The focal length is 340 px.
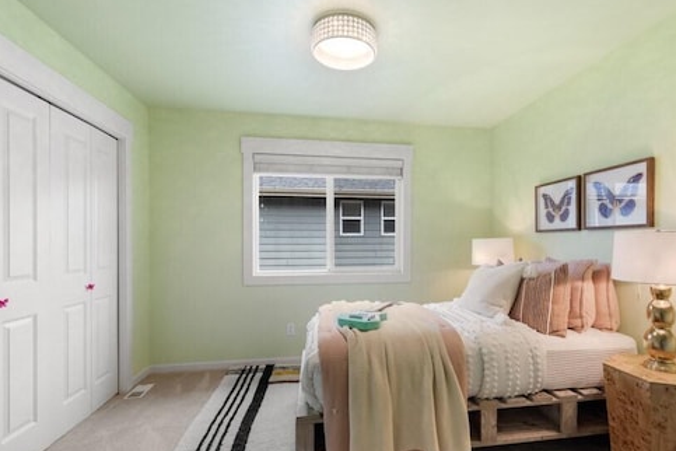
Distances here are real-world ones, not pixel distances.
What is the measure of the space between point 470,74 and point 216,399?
318cm

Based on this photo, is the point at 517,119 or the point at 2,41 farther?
the point at 517,119

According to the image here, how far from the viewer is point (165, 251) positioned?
11.3 feet

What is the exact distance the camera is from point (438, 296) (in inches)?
141

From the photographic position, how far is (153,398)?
109 inches

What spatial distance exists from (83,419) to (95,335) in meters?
0.56

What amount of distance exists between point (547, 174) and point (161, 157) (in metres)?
3.53

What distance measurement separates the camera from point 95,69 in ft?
9.05

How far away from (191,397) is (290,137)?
2.48 metres

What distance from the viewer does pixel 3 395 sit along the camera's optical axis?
6.26 feet

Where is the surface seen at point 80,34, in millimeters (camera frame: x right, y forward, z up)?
(-1548, 2382, 1155)

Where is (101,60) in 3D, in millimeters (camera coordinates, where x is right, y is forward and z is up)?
(-1632, 2704, 1140)

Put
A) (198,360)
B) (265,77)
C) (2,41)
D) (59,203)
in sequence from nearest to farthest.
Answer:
(2,41) < (59,203) < (265,77) < (198,360)

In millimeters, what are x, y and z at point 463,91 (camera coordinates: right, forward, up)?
(1090, 2864, 1120)

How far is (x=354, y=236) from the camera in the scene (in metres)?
3.76

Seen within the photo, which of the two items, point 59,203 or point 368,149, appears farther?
point 368,149

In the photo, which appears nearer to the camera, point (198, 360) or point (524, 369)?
point (524, 369)

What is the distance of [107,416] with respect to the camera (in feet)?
8.23

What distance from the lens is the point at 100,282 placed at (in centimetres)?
277

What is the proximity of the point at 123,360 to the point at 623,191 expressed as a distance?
3.94m

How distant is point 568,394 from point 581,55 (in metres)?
2.19

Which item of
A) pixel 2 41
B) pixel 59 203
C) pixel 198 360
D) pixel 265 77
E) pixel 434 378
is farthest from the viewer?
pixel 198 360

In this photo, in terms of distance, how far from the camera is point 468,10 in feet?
6.13
